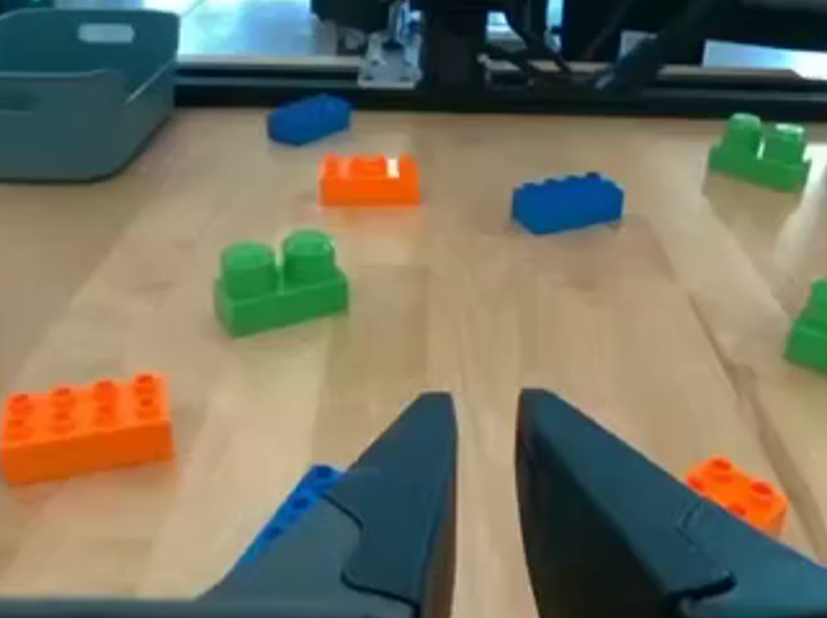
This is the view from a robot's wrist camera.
What is the remaining forward travel for the fingers to reach the blue block @ (568, 204) in cm? Round it. Use a full sentence.
The approach-axis offset between the TCP and the blue block @ (568, 204) is 40 cm.
How deep is the orange-red block @ (81, 428) relative to the fingertips, in the gripper's pointing direction in cm? Round it. Use a full sentence.
In the pointing direction, the distance still to close between the jaws and the orange-red block @ (81, 428) is 18 cm.
To center the gripper on the blue block @ (568, 204), go left or right? Use a full sentence.
From the hand's current position, the blue block @ (568, 204) is to the right.
Which way, and how far, should the hand shift sideways to be centered on the orange-red block @ (81, 428) in cm? Round it. Use a full sentence.
To be in line with the orange-red block @ (81, 428), the fingertips should slide 14 cm left.
